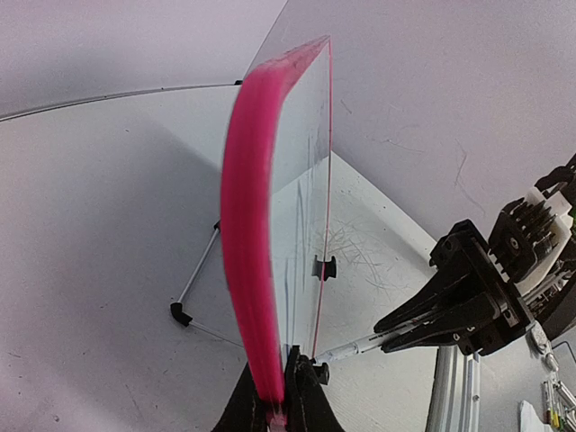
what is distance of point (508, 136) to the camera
roughly 58.0 cm

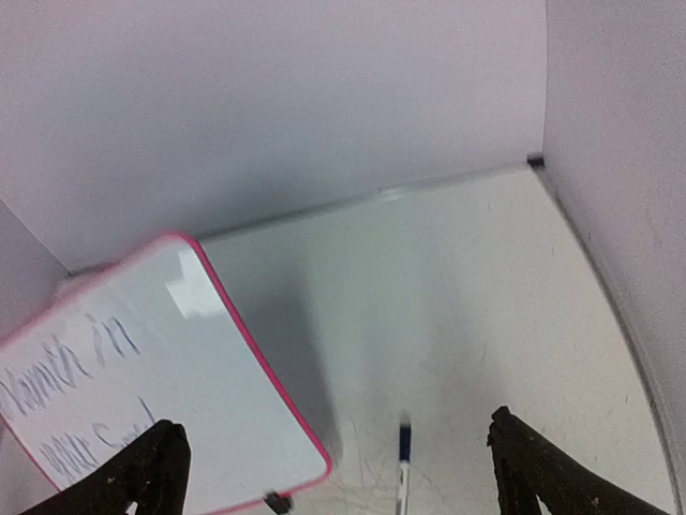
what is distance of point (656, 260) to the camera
roughly 30.1 cm

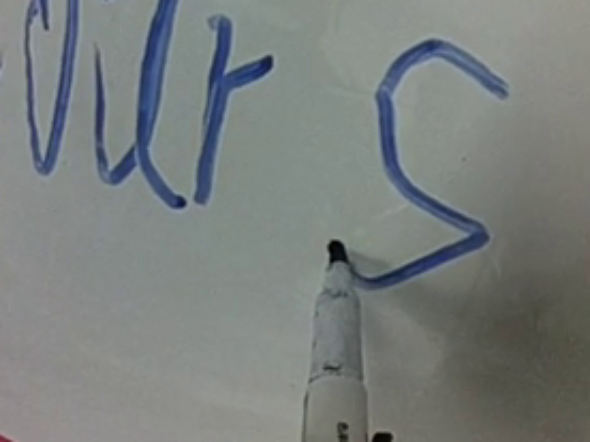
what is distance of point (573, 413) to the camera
roughly 14.1 cm

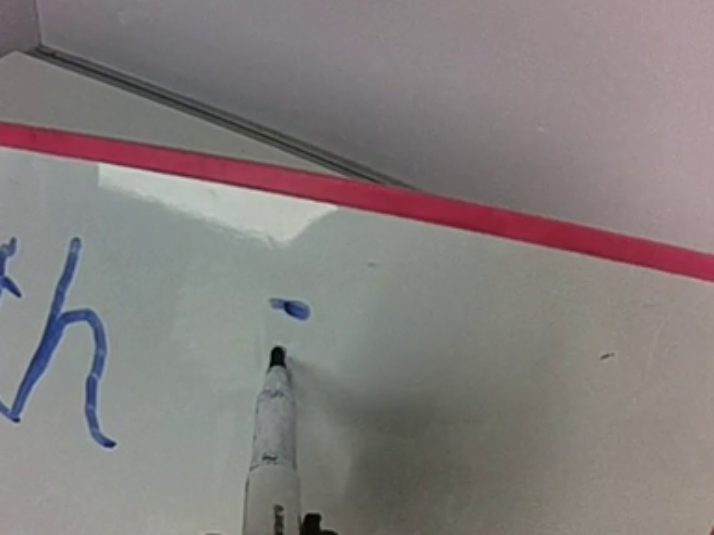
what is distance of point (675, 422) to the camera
roughly 13.8 cm

